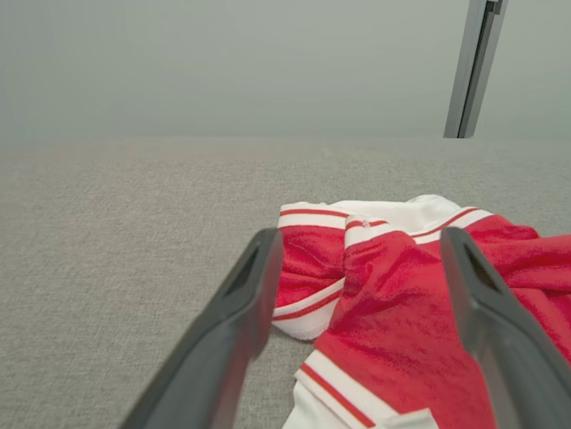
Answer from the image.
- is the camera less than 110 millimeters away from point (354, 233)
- No.
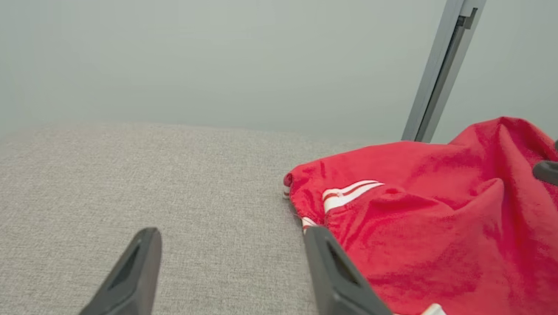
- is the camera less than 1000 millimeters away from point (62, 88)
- Yes.
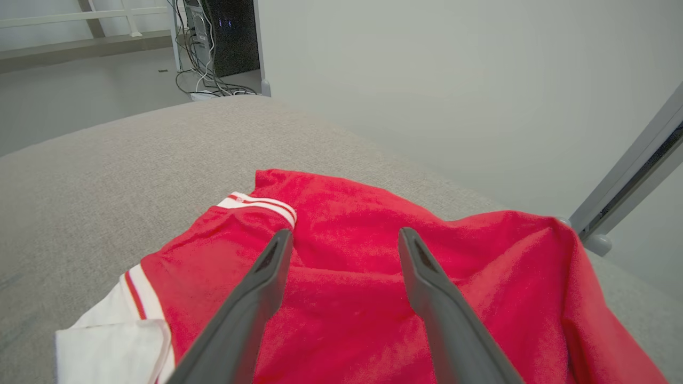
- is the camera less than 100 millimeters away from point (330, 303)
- No.
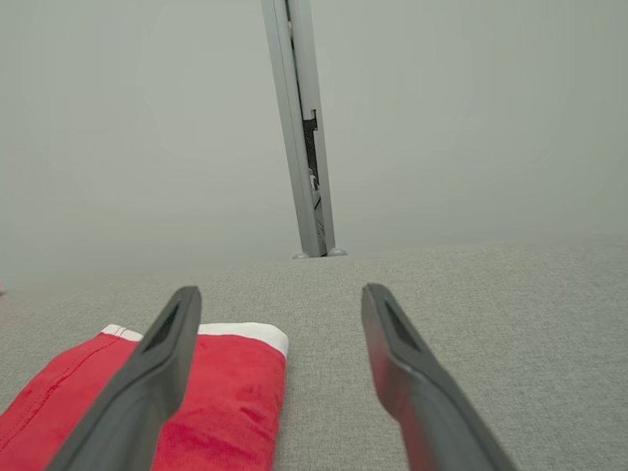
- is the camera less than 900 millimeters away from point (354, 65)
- Yes.
